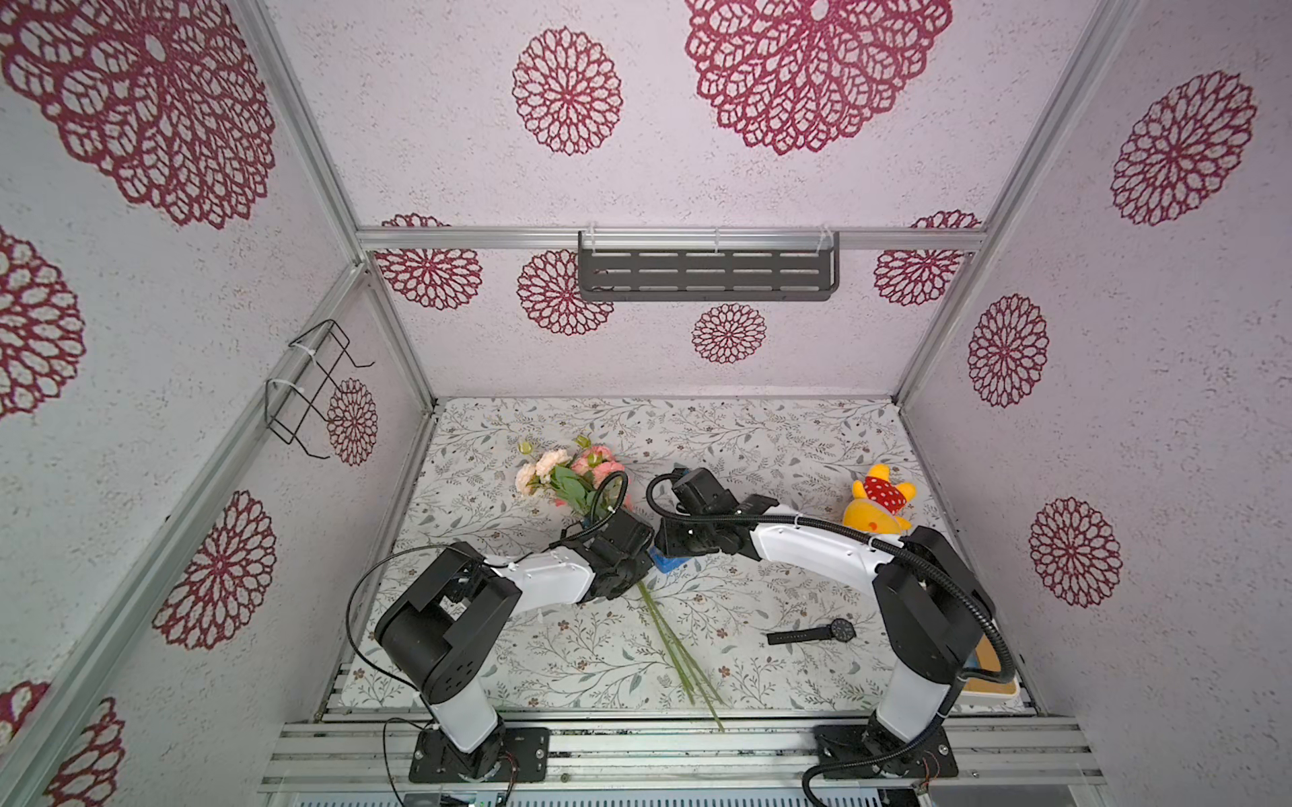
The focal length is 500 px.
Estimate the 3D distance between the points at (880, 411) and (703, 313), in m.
0.505
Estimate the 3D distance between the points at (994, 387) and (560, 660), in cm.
95.8
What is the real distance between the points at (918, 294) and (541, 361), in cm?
85.2
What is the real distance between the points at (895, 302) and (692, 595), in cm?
76.2
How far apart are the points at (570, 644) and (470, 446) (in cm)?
52.0
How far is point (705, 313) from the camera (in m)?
1.108
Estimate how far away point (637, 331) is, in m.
1.136
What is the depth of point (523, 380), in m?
1.241
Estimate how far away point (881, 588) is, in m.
0.483
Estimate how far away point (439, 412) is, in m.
1.235
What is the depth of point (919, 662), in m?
0.500
